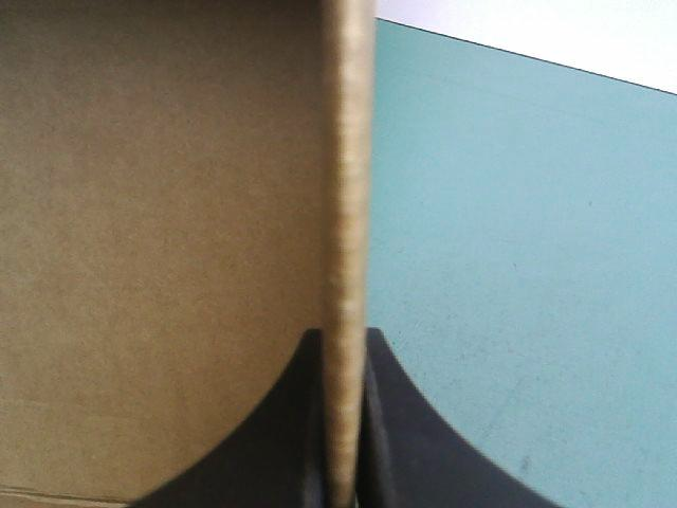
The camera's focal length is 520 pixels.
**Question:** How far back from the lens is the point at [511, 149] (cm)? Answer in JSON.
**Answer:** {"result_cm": 47.0}

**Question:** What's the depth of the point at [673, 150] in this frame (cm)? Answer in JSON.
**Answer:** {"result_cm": 46.5}

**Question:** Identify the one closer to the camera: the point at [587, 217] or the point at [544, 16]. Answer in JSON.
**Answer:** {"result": "point at [587, 217]"}

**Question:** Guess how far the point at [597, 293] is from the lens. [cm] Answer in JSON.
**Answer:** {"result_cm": 41.2}

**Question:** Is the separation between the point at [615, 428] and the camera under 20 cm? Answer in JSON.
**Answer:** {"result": false}

